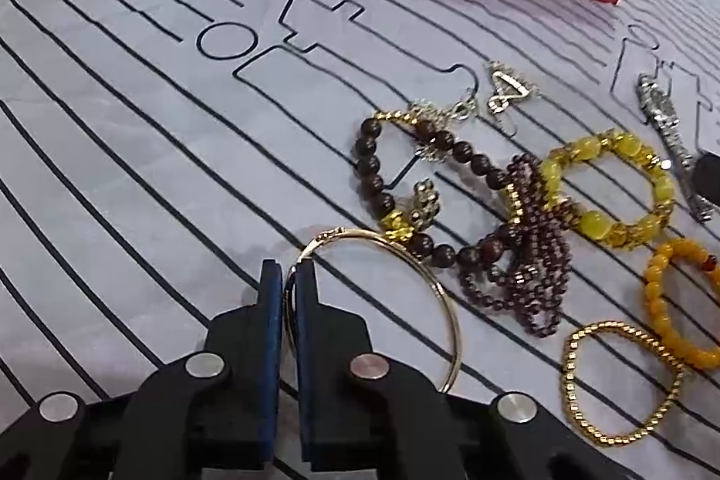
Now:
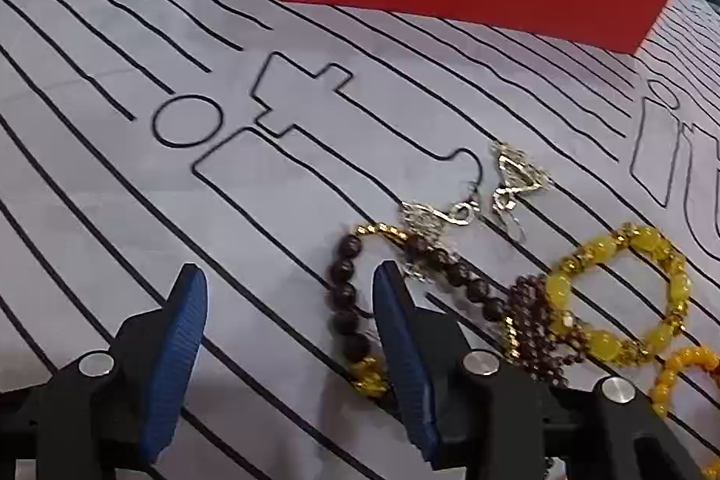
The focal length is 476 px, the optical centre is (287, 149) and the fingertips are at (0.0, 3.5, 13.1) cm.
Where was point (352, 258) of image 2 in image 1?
[374, 137]
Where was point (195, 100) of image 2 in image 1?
[232, 26]
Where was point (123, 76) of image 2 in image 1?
[169, 9]
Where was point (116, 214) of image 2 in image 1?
[172, 110]
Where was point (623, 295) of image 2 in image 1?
[609, 188]
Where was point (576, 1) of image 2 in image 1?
out of view
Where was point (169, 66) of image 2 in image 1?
[207, 2]
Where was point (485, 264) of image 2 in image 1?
[484, 148]
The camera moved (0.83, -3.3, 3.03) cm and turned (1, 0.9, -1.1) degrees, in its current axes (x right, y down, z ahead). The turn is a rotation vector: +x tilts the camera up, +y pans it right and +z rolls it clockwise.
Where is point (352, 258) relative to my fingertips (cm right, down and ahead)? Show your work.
Match in image 1: (374, 137)
Lens distortion: small
Corrected for the turn = (374, 137) rotated by (-1, -0.9, 1.1) degrees = (366, 147)
Parallax in y = 147 - 258 = -111 px
Pixels from centre = 147 - 149 = -2 px
Depth = (focal length × move down - pixels from centre × move ahead) / parallax = (476 × (-3.3) - (-2) × 3.03) / (-111) = (-1570.8 - (-6.06)) / (-111) = -1564.74 / (-111) = 14.1 cm
Right of the camera = (x - centre x) × depth / focal length = (352 - 287) × 14.1 / 476 = 1.9 cm
Down from the camera = (y - centre y) × depth / focal length = (258 - 149) × 14.1 / 476 = 3.2 cm
From the fingertips = (right, down, depth) - fingertips = (1.9, 3.2, 14.1) - (0.0, 3.5, 13.1) = (1.9, -0.3, 1.0) cm
Would closing now pinch that exact spot? maybe
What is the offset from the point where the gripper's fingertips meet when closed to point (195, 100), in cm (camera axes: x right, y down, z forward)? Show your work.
Match in image 1: (232, 26)
Lens distortion: small
Corrected for the turn = (232, 26) rotated by (-1, -0.9, 1.1) degrees = (227, 33)
Parallax in y = 33 - 100 = -67 px
Pixels from centre = 33 - 149 = -116 px
Depth = (focal length × move down - pixels from centre × move ahead) / parallax = (476 × (-3.3) - (-116) × 3.03) / (-67) = (-1570.8 - (-351.48)) / (-67) = -1219.32 / (-67) = 18.2 cm
Right of the camera = (x - centre x) × depth / focal length = (195 - 287) × 18.2 / 476 = -3.5 cm
Down from the camera = (y - centre y) × depth / focal length = (100 - 149) × 18.2 / 476 = -1.9 cm
From the fingertips = (right, down, depth) - fingertips = (-3.5, -1.9, 18.2) - (0.0, 3.5, 13.1) = (-3.5, -5.4, 5.1) cm
Would closing now pinch that exact spot? no
